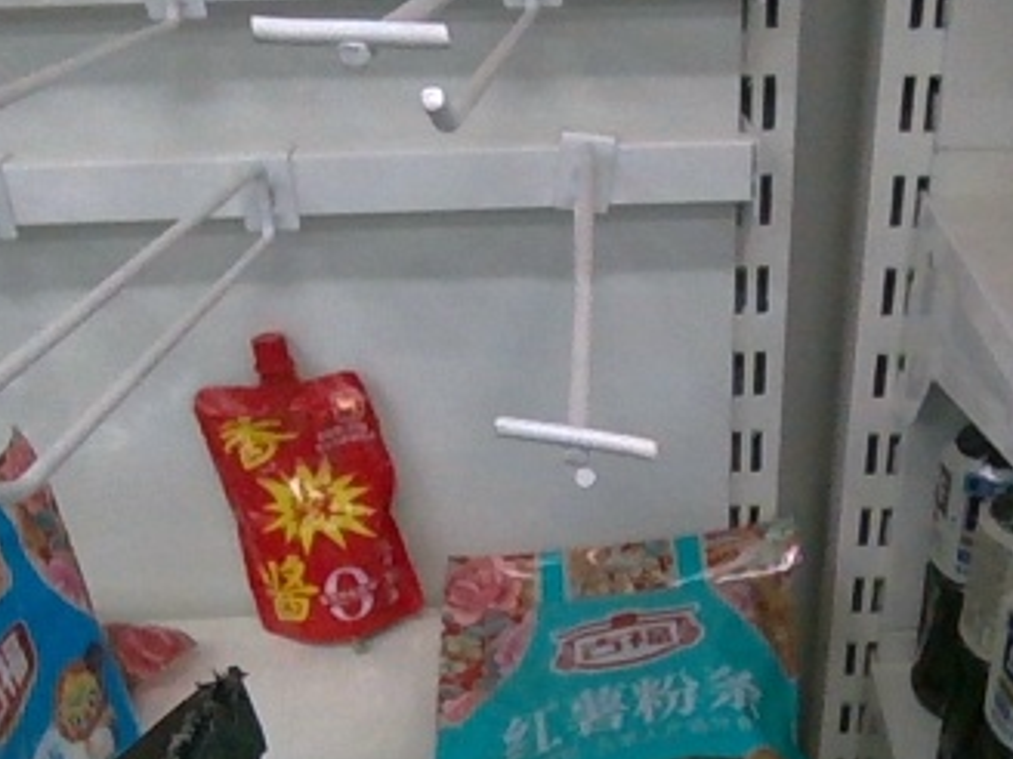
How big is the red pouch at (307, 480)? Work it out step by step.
True size ≈ 17.6 cm
Edges: (262, 338), (358, 641)
Apparent size = sqrt((358 - 262)^2 + (641 - 338)^2) = 318 px
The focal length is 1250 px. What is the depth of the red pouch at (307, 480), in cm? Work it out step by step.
Distance = focal length * true size / apparent size = 1250 * 17.6 / 318 = 69.2 cm
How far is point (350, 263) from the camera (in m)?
0.617
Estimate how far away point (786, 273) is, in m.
0.648
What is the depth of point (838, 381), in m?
0.700
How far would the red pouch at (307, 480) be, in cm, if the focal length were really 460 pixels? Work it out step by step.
Distance = focal length * true size / apparent size = 460 * 17.6 / 318 = 25.5 cm
